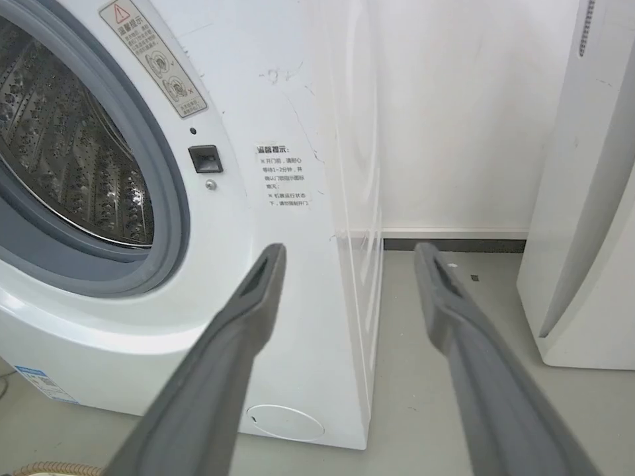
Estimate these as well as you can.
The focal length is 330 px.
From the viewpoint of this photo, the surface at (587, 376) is 52cm away.
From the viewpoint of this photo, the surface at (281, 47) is 18cm away.
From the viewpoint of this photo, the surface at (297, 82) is 19cm away.
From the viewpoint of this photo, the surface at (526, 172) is 66cm away.
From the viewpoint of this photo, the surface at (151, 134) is 26cm away.
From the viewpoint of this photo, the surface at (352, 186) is 33cm away.
